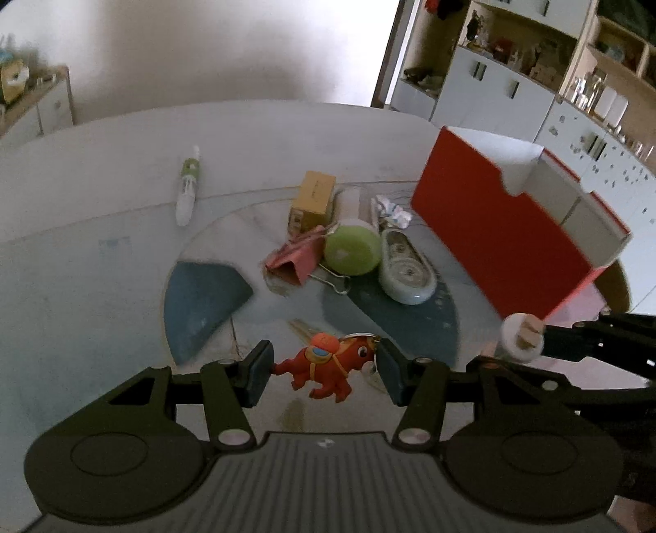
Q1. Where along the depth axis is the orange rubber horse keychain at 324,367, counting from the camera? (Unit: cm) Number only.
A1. 13.8

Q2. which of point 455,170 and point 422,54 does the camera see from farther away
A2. point 422,54

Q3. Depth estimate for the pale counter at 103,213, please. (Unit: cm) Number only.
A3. 23.8

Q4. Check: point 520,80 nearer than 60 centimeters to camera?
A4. No.

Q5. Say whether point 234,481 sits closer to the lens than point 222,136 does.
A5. Yes.

